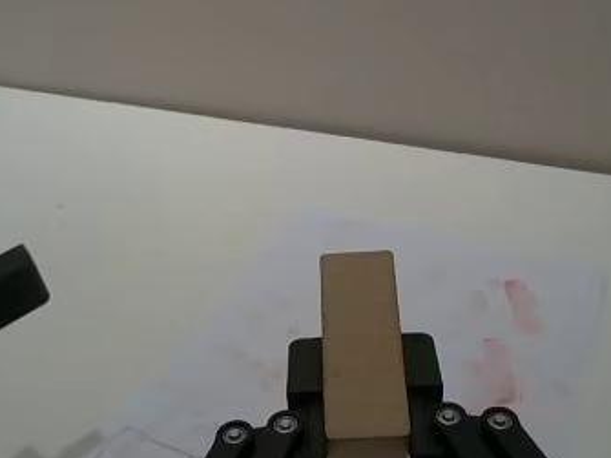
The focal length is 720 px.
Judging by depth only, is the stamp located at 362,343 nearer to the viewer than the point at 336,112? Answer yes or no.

yes

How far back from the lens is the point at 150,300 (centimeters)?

42.3 cm

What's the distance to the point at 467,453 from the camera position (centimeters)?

14.2 cm

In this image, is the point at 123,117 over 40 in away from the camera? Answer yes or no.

no

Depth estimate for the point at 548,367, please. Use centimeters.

35.0 cm

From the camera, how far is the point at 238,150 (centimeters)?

53.4 cm

